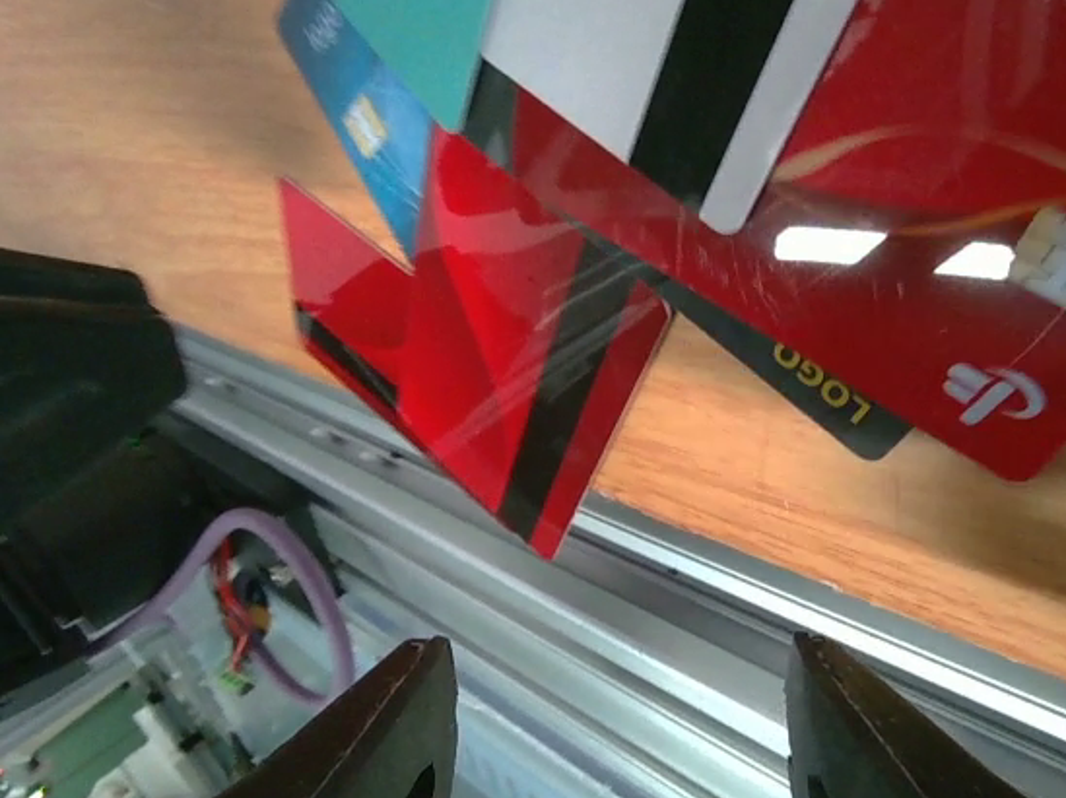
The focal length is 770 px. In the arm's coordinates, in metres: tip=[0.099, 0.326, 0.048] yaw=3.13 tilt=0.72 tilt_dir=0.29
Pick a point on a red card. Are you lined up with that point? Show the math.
Red card: at (1002, 197)
Going straight down, the gripper lands at: (787, 507)
Error right in the image ≈ 0.017 m
Error up in the image ≈ 0.055 m
Image right, in the arm's axes = (cos(yaw), sin(yaw)) = (cos(3.13), sin(3.13)) = (-1.000, 0.012)
Image up, in the arm's axes = (-sin(yaw), cos(yaw)) = (-0.012, -1.000)
Move = error right * image right + error up * image up = 0.017 * (-1.000, 0.012) + 0.055 * (-0.012, -1.000) = (-0.018, -0.055) m
New position = tip + move = (0.099, 0.326) + (-0.018, -0.055) = (0.081, 0.271) m
Distance to move = sqrt((-0.018)^2 + (-0.055)^2) = 0.058 m
Lined up (within 0.02 m)? 0.058 >= 0.02, so no
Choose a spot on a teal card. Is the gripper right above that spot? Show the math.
Teal card: at (416, 2)
Going straight down, the gripper lands at: (787, 507)
Error right in the image ≈ -0.071 m
Error up in the image ≈ 0.065 m
Image right, in the arm's axes = (cos(yaw), sin(yaw)) = (cos(3.13), sin(3.13)) = (-1.000, 0.012)
Image up, in the arm's axes = (-sin(yaw), cos(yaw)) = (-0.012, -1.000)
Move = error right * image right + error up * image up = -0.071 * (-1.000, 0.012) + 0.065 * (-0.012, -1.000) = (0.070, -0.066) m
New position = tip + move = (0.099, 0.326) + (0.070, -0.066) = (0.169, 0.260) m
Distance to move = sqrt(0.070^2 + (-0.066)^2) = 0.096 m
Lined up (within 0.02 m)? 0.096 >= 0.02, so no
